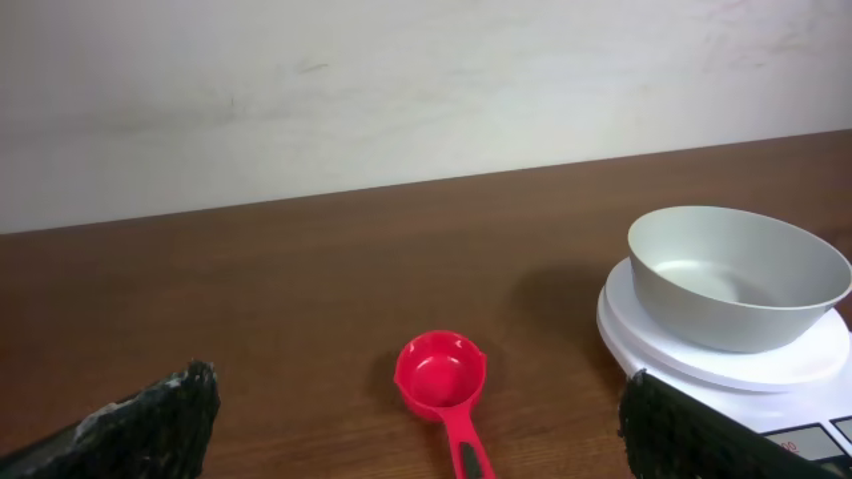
Along the gripper's pointing direction, would the bowl at pixel column 740, row 278 lie beyond a 40 cm advance? Return JSON.
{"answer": false}

The white scale at pixel column 779, row 390 within 20 cm of the fingers' ends? Return JSON.
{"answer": false}

What is the current distance between the fingertips and the scoop at pixel column 439, row 378? Use centimetres. Return JSON.
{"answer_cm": 22.1}

Lateral shift needed to align the end effector with the bowl at pixel column 740, row 278? Use centimetres. Return JSON. Count right as positive.
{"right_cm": 22.7}

